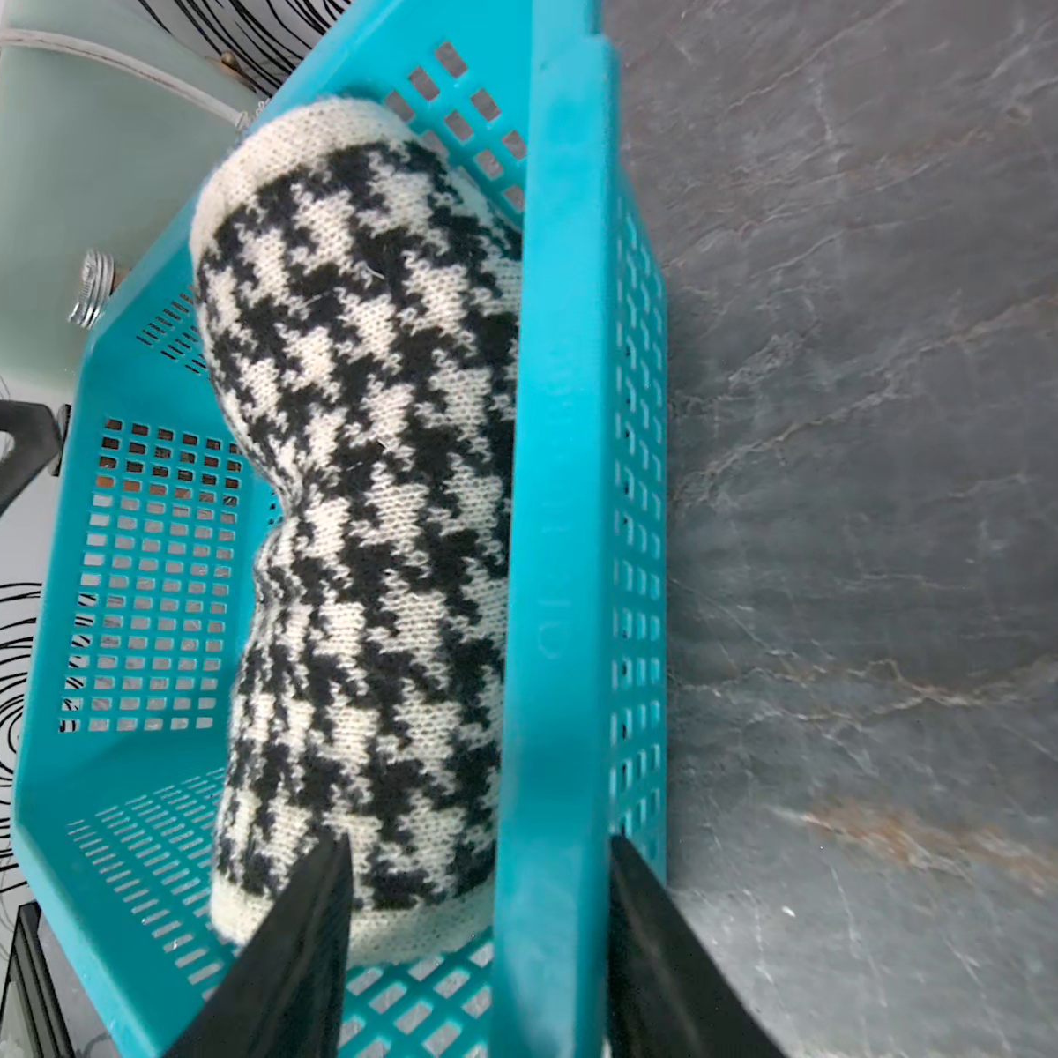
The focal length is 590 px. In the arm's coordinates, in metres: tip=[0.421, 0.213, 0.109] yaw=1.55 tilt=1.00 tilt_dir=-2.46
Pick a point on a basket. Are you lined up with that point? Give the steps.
Basket: pixel (497, 75)
Spot straight below the gripper: (732, 791)
Gap right in the image ≈ -0.018 m
Gap up in the image ≈ 0.182 m
Image right, in the arm's axes = (cos(yaw), sin(yaw)) = (cos(1.55), sin(1.55)) = (0.021, 1.000)
Image up, in the arm's axes = (-sin(yaw), cos(yaw)) = (-1.000, 0.021)
Move = gap right × image right + gap up × image up = -0.018 × (0.021, 1.000) + 0.182 × (-1.000, 0.021) = (-0.182, -0.014) m
Goal = tip + move = (0.421, 0.213) + (-0.182, -0.014) = (0.239, 0.199) m
Length of the move = √((-0.182)² + (-0.014)²) = 0.183 m
Lined up (within 0.02 m)? 0.183 ≥ 0.02, so no
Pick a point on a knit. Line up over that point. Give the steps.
Knit: pixel (356, 251)
Spot straight below the gripper: (732, 791)
Gap right in the image ≈ -0.050 m
Gap up in the image ≈ 0.133 m
Image right, in the arm's axes = (cos(yaw), sin(yaw)) = (cos(1.55), sin(1.55)) = (0.021, 1.000)
Image up, in the arm's axes = (-sin(yaw), cos(yaw)) = (-1.000, 0.021)
Move = gap right × image right + gap up × image up = -0.050 × (0.021, 1.000) + 0.133 × (-1.000, 0.021) = (-0.134, -0.047) m
Goal = tip + move = (0.421, 0.213) + (-0.134, -0.047) = (0.287, 0.166) m
Length of the move = √((-0.134)² + (-0.047)²) = 0.142 m
Lined up to begin with (within 0.02 m)? 0.142 ≥ 0.02, so no
